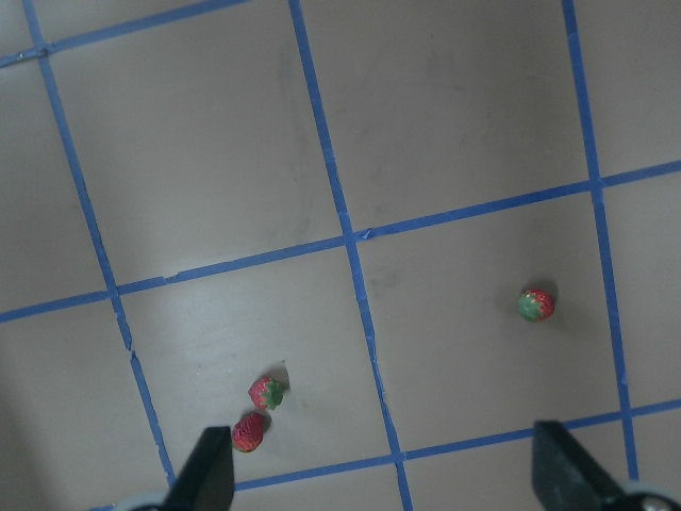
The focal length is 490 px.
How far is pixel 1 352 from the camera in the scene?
1.686 feet

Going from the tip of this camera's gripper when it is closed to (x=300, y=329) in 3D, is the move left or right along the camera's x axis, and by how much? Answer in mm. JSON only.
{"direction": "left", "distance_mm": 54}

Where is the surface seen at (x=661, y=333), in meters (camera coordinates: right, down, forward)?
(0.317, 0.076, 0.488)

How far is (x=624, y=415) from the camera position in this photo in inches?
19.82

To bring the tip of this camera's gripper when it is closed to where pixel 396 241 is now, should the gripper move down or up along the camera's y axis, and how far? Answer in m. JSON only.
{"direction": "up", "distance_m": 0.073}

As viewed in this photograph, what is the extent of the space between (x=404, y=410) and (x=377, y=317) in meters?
0.104

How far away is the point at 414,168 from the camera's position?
1.533 feet

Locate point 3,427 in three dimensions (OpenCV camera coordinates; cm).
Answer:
(-36.5, 18.4, 52.9)

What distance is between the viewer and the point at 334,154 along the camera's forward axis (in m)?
0.467

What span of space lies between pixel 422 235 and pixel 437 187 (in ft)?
0.157

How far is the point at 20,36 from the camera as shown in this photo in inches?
18.05

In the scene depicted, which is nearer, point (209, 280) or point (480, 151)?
point (480, 151)

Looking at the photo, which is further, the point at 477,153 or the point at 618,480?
the point at 618,480

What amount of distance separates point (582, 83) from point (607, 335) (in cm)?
24.4

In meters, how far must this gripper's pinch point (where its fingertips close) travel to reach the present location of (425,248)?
0.334

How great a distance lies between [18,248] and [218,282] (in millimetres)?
204

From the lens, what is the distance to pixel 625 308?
48.4 centimetres

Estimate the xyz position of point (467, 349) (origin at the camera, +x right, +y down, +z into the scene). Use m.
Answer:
(0.127, 0.093, 0.497)

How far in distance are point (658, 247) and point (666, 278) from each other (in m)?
0.032

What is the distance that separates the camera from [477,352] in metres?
0.498

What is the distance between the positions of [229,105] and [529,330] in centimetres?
36.4

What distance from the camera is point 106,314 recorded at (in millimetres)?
503

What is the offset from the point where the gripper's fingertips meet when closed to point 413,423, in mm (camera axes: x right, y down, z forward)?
(62, 115, 353)

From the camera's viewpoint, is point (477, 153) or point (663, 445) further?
point (663, 445)

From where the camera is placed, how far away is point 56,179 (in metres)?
0.481
